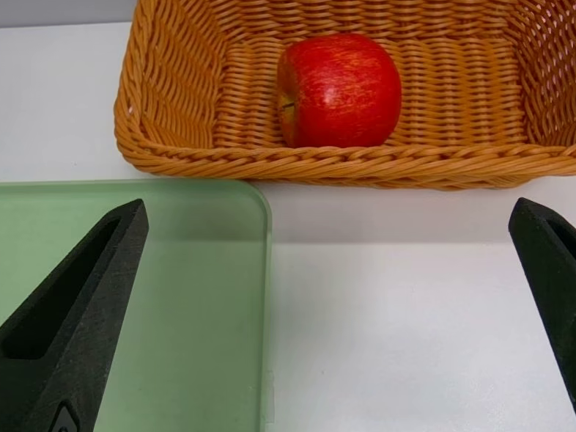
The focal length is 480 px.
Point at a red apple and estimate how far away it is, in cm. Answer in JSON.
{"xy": [338, 87], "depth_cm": 26.7}
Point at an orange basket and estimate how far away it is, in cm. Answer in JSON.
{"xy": [514, 42], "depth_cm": 35.5}
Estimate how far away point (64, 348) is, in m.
0.074
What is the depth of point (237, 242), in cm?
33.1
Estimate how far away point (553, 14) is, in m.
0.320
